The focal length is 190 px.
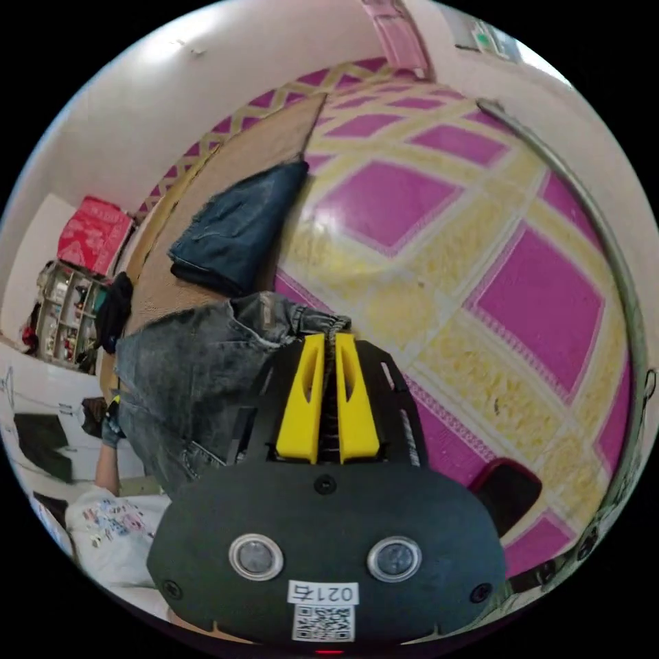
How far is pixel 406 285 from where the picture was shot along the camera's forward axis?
177 millimetres

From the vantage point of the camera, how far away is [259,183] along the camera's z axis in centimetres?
27.6

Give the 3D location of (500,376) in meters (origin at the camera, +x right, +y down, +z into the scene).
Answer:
(0.143, 0.036, 0.126)

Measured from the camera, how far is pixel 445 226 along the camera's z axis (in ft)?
0.572

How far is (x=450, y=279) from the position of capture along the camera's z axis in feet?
0.531

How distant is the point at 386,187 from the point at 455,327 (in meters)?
0.210

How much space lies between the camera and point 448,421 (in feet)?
0.444

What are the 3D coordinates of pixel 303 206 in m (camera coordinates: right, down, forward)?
(-0.045, -0.199, 0.266)

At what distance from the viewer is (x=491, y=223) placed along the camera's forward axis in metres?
0.154

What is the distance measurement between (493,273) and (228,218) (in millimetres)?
389

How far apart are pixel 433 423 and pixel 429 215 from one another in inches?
8.60

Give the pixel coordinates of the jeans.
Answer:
(185,364)

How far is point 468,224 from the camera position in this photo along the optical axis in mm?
164

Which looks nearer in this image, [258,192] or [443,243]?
[443,243]

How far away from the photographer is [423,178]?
19.9cm

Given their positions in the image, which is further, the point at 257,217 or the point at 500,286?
the point at 257,217

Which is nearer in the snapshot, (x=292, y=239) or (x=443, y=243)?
(x=443, y=243)

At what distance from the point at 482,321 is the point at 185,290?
0.493 meters
